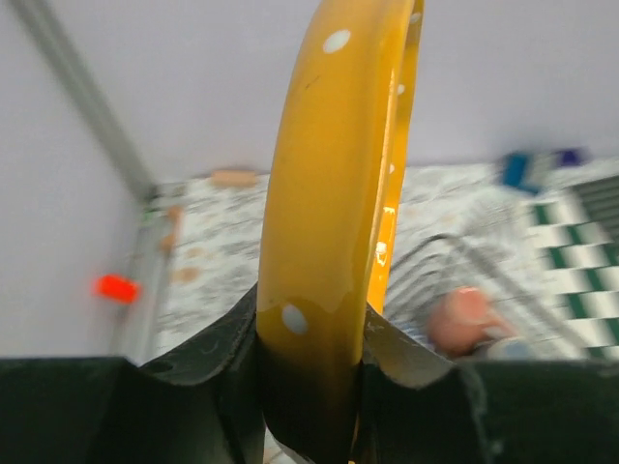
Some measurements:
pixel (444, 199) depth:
65.6 centimeters.
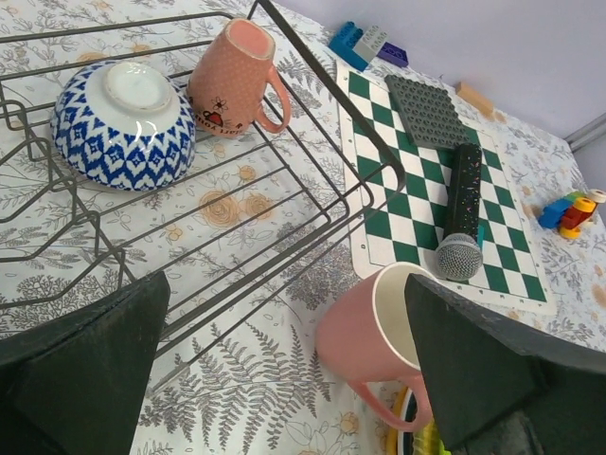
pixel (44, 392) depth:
7.3 centimeters.
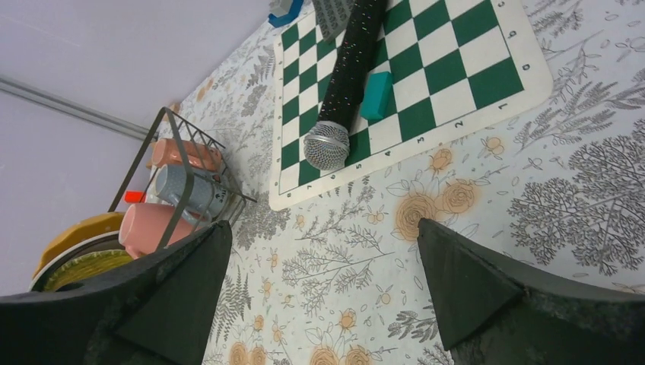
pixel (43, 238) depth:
73.8 centimeters.
